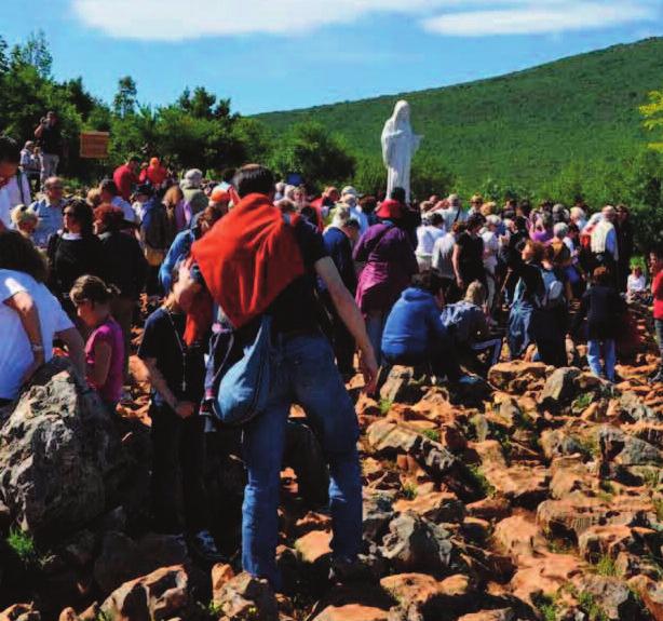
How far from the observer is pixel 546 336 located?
10062mm

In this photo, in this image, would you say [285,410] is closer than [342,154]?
Yes

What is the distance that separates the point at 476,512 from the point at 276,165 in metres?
51.0

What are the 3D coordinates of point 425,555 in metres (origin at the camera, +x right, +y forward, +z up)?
(0.45, 4.68, -1.18)

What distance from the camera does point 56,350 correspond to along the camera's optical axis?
7809mm

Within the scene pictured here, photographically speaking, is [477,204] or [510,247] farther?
[477,204]

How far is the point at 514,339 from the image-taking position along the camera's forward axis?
10.2 m

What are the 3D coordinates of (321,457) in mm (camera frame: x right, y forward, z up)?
(-60, 5656, -853)

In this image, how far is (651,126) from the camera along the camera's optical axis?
3303cm

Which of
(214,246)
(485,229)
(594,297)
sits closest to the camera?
(214,246)

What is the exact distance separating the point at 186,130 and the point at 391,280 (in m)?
36.0

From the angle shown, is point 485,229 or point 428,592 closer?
point 428,592

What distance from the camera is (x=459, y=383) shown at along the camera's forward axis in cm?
876

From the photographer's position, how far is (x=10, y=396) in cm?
484

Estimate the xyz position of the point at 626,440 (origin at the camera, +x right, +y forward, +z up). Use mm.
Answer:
(2313, 7629, -1015)

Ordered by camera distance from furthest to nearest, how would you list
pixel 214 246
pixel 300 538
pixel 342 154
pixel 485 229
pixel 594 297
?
pixel 342 154
pixel 485 229
pixel 594 297
pixel 300 538
pixel 214 246

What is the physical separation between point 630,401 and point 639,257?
1010 inches

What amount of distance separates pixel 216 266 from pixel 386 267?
497 cm

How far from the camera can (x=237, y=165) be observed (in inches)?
1737

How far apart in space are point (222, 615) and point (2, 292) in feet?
6.22

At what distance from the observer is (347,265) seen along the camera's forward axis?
8961 millimetres

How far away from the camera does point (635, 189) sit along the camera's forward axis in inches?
1363

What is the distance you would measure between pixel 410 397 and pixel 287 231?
181 inches
